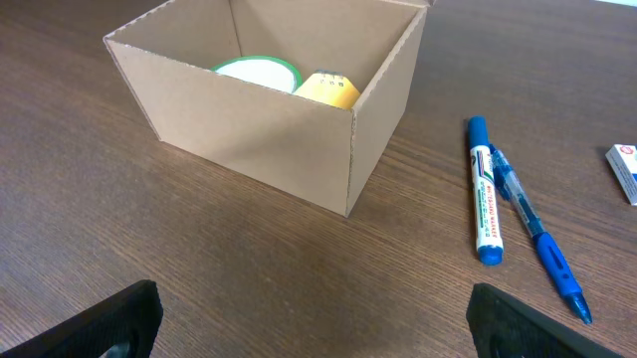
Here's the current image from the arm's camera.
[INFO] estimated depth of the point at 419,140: 29 centimeters.
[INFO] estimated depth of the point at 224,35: 33 centimeters.
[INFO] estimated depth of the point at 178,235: 24 centimeters.
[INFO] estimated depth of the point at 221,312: 20 centimeters.
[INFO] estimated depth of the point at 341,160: 21 centimeters.
